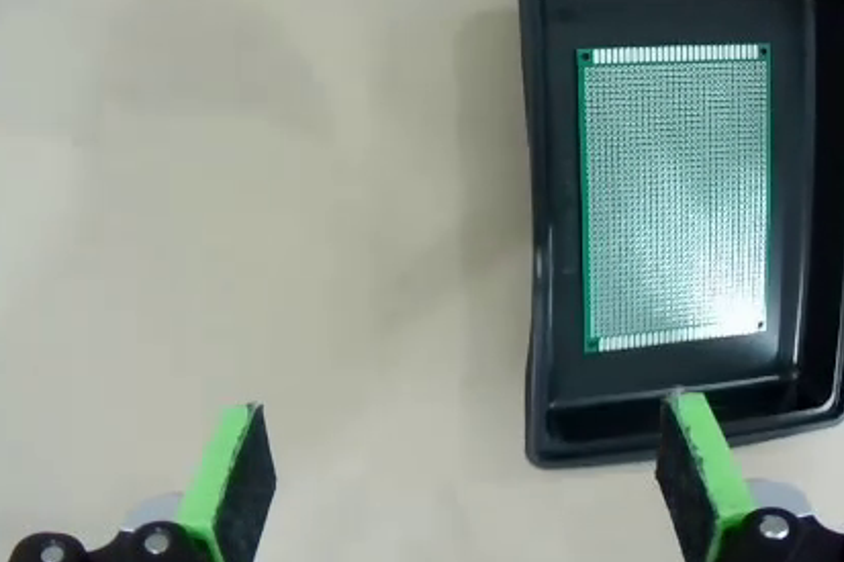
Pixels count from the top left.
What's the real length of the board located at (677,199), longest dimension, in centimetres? 12.1 centimetres.
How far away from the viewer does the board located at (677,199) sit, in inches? 11.1 inches.
